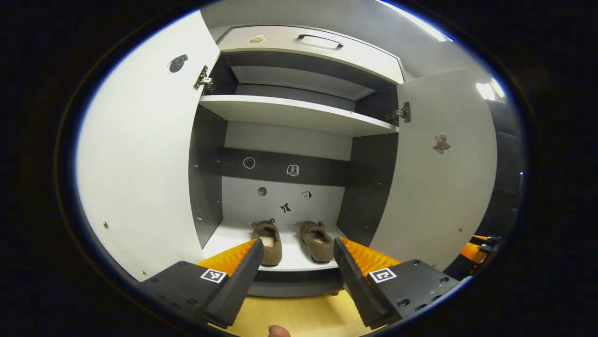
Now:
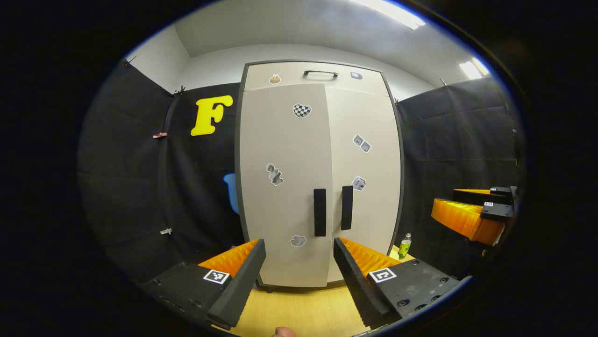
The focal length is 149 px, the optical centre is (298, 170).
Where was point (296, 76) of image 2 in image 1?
[286, 39]
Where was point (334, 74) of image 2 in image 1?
[339, 43]
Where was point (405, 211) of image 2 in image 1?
hidden
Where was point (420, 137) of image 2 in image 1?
hidden
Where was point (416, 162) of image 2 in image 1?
hidden
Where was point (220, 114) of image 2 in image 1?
hidden
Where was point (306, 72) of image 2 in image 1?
[301, 36]
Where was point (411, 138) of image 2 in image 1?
hidden
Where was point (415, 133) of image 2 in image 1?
hidden
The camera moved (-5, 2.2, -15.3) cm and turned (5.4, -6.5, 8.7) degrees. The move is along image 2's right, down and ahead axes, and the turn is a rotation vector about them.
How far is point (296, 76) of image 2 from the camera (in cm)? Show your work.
In image 1: (286, 39)
Lens distortion: too large to triangulate
Estimated depth: about 42.2 cm
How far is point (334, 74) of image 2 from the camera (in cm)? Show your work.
In image 1: (339, 43)
Lens distortion: too large to triangulate
Estimated depth: about 41.7 cm
